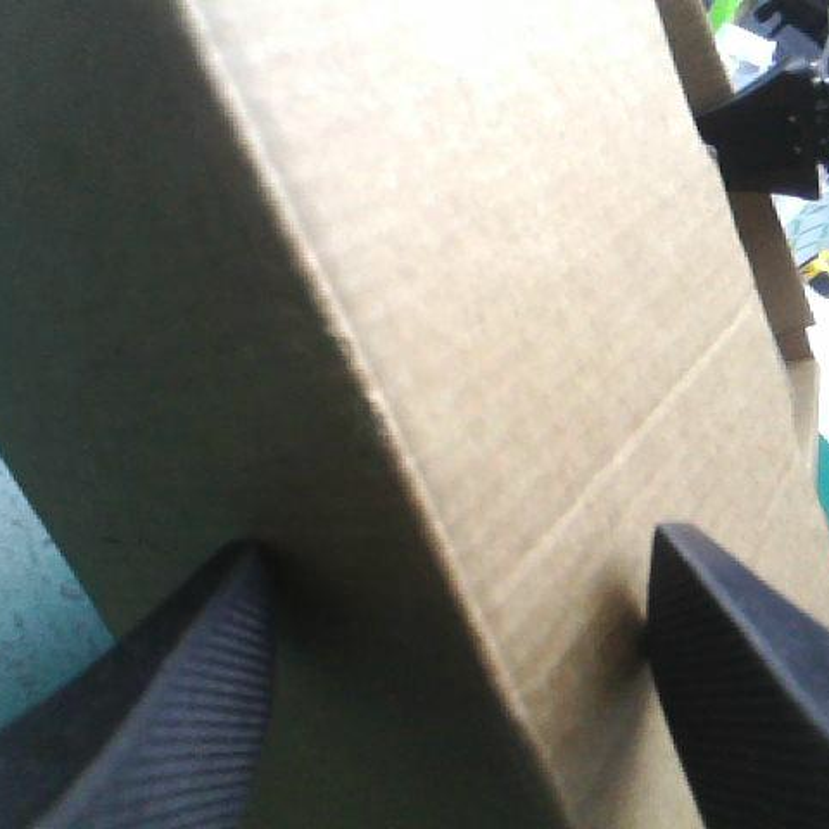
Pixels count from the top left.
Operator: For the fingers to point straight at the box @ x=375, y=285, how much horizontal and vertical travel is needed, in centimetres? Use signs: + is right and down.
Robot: -1.0, -4.6
